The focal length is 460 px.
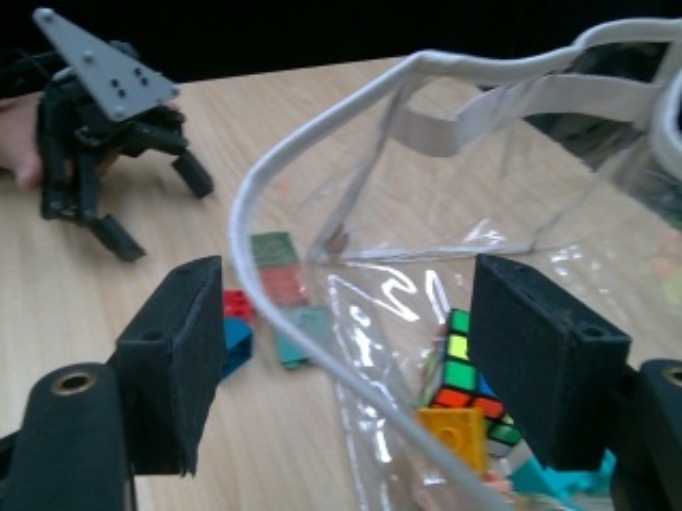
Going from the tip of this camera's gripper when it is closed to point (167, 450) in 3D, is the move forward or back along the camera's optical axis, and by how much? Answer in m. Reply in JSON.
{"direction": "back", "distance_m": 0.046}

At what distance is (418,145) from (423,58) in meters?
0.057

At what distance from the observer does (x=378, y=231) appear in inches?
15.99

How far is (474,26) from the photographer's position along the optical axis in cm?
155.0

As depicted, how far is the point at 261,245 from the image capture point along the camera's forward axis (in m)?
0.345

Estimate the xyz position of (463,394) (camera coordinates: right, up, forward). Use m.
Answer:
(0.065, -0.074, 0.250)

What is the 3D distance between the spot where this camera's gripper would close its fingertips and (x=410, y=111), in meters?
0.138

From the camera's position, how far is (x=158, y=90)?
306 millimetres

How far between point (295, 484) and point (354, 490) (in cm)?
3.4

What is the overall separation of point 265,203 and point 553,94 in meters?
0.238

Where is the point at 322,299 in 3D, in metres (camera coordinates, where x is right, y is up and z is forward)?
(-0.014, -0.033, 0.348)

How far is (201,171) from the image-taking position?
1.269 feet

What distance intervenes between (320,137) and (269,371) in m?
0.178

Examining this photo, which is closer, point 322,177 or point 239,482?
point 239,482

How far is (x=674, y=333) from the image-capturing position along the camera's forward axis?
1.256ft

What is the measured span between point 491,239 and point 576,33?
4.469ft

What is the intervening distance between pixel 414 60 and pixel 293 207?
9.49 inches

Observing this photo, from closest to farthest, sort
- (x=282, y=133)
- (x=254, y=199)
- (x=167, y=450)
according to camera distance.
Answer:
(x=167, y=450), (x=254, y=199), (x=282, y=133)

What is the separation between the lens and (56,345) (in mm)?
285

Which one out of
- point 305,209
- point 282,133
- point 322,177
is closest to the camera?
point 305,209

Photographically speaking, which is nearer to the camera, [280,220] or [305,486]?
[305,486]

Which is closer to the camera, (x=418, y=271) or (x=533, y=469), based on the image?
(x=533, y=469)

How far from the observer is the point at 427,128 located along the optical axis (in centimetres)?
22.9

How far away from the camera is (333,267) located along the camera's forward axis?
1.218 feet

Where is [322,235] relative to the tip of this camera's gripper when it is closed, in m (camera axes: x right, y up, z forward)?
(-0.015, 0.022, 0.231)

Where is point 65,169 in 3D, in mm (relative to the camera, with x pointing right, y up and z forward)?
(-190, 60, 305)

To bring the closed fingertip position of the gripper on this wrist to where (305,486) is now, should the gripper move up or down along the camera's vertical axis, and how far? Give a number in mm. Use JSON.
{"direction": "down", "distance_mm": 122}
